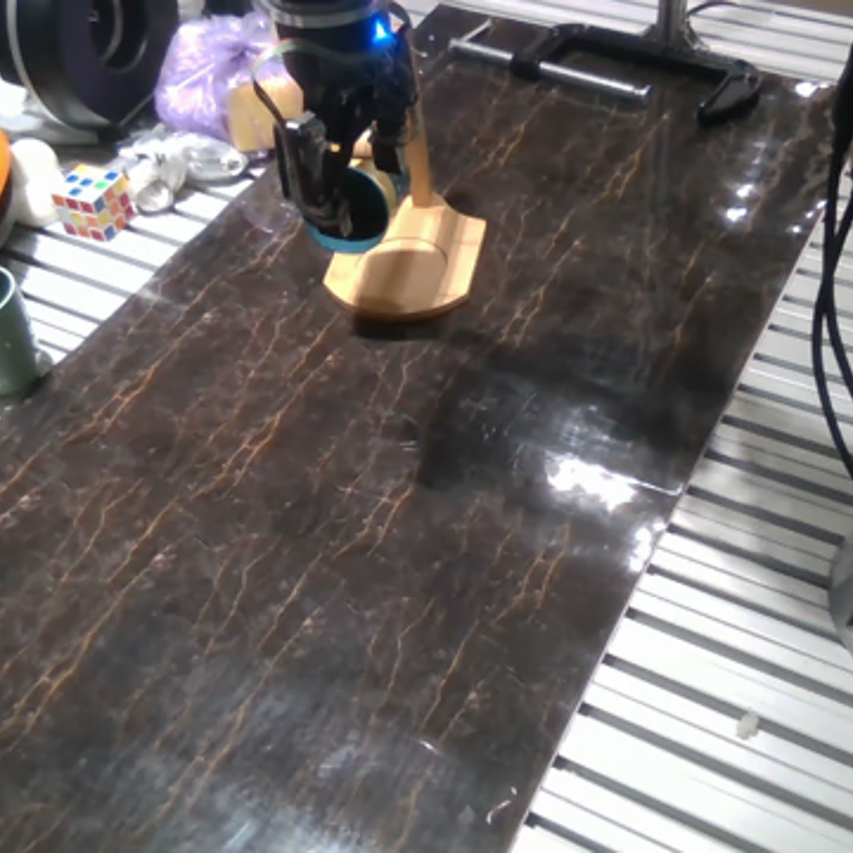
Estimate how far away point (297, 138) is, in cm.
71.9
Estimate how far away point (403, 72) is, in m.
0.804
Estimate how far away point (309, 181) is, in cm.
74.0
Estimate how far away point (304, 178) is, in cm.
73.7
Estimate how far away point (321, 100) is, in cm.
73.0
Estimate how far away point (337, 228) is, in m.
0.796
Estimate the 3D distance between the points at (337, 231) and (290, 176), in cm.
5.9
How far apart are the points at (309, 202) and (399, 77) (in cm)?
13.4
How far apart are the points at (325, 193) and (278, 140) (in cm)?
5.2
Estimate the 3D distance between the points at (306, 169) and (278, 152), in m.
0.023
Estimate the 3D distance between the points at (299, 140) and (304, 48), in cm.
5.8
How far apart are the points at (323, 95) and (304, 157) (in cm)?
4.3
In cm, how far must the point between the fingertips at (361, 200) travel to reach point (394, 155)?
4.6
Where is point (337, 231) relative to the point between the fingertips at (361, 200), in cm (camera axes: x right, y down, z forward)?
-1.2, 3.0, -3.7
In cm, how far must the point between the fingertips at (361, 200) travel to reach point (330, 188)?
6.9
